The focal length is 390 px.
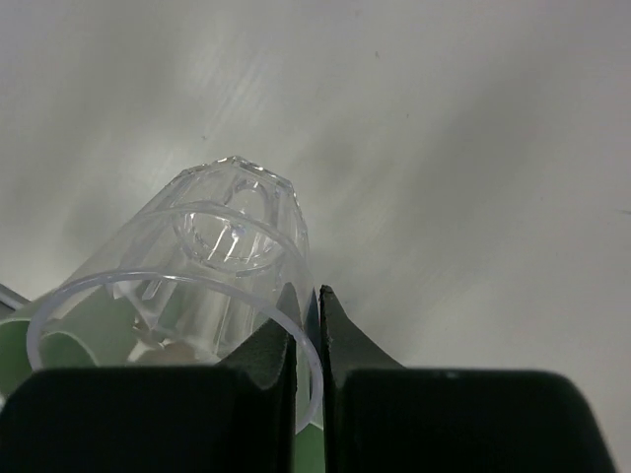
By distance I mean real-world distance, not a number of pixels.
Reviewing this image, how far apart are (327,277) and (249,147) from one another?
12.4 centimetres

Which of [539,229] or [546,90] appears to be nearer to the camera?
[546,90]

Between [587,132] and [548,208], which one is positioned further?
[548,208]

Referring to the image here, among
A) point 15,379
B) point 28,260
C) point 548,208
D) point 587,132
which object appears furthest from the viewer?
point 28,260

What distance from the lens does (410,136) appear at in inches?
11.28

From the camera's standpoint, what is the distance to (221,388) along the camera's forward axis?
0.04 metres

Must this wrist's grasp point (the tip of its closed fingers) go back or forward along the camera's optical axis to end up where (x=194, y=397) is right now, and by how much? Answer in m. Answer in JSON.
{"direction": "back", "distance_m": 0.116}

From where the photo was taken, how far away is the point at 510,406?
0.03m

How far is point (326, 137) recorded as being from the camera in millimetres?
289

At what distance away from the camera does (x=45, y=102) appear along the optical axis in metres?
0.29

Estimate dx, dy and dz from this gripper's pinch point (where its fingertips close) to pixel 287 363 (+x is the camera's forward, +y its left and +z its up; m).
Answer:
(-0.073, 0.003, -0.004)

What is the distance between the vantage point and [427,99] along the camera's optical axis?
27.7 centimetres

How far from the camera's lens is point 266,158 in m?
0.30

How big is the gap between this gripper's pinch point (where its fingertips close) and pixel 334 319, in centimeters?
4.5

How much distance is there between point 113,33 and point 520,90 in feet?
0.96

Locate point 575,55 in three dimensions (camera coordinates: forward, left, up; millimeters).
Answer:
(264, -181, 126)

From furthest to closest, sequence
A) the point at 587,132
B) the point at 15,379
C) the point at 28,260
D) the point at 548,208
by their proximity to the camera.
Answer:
the point at 28,260, the point at 548,208, the point at 587,132, the point at 15,379

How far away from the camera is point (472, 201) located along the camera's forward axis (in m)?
0.30

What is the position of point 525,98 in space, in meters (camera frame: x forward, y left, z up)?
(0.274, -0.152, 0.100)

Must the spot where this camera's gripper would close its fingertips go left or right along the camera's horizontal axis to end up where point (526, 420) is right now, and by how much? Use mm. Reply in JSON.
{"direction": "right", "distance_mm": 19}

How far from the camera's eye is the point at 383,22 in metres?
0.26

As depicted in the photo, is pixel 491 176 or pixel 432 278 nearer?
pixel 491 176

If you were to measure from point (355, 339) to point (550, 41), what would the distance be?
27.8cm

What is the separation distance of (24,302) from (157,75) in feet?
0.81

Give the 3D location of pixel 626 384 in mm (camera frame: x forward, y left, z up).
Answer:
(354, -290, -137)

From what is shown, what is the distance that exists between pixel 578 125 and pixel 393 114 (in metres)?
0.14

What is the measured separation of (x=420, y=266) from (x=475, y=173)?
86 mm
